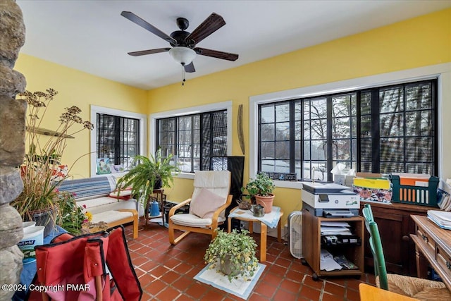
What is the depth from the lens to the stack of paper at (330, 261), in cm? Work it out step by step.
Edges: (319, 267), (342, 267)
Actual size parallel to the image plane ≈ 23.6 cm
Apparent size = 342 - 319 = 23 px
Focal length ≈ 190 px
Distance = focal length · actual size / apparent size = 190 · 23.6 / 23 = 195.0 cm
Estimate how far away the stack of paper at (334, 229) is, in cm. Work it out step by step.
Edges: (320, 228), (350, 228)
Actual size parallel to the image plane ≈ 32.0 cm
Apparent size = 350 - 320 = 30 px
Distance = focal length · actual size / apparent size = 190 · 32.0 / 30 = 202.7 cm
